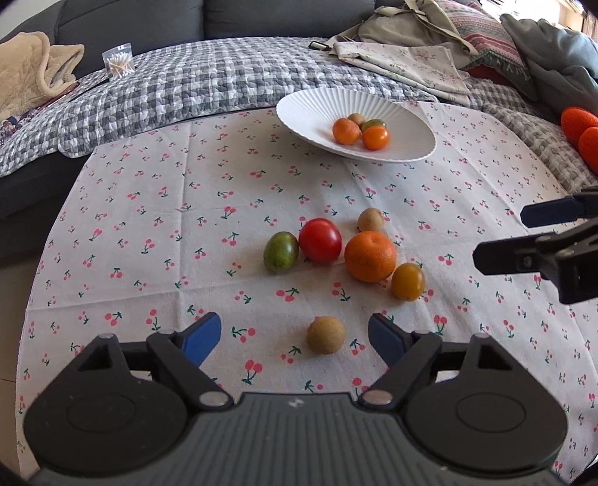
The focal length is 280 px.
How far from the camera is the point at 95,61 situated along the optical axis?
594 millimetres

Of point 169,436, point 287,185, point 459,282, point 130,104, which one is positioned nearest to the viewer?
point 169,436

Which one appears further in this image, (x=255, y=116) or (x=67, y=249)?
(x=255, y=116)

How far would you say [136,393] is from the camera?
0.054m

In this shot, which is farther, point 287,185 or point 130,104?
point 130,104

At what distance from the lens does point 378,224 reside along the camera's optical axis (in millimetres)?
248

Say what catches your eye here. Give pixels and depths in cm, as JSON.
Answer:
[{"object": "red tomato", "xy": [320, 240], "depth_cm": 22.4}, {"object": "mandarin", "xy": [370, 256], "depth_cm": 20.8}, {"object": "yellow-orange tomato", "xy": [408, 281], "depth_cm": 20.8}, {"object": "cherry-print cloth", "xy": [150, 209], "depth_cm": 27.8}, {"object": "green tomato", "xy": [281, 251], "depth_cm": 22.2}]

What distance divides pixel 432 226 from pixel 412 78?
0.398 metres

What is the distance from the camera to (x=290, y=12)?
64.3cm

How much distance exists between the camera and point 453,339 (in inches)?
7.72

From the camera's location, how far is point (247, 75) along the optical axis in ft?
1.342

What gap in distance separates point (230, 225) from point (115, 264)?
0.124 metres

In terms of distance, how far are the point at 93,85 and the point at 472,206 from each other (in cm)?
92.4

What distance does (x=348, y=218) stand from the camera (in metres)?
0.275

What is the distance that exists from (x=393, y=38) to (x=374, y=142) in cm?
55.5

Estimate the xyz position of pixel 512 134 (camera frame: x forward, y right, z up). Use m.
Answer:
(0.405, 0.446, 0.240)

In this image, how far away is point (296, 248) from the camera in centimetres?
23.0

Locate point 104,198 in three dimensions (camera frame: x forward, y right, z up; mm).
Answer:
(291, -244, 68)
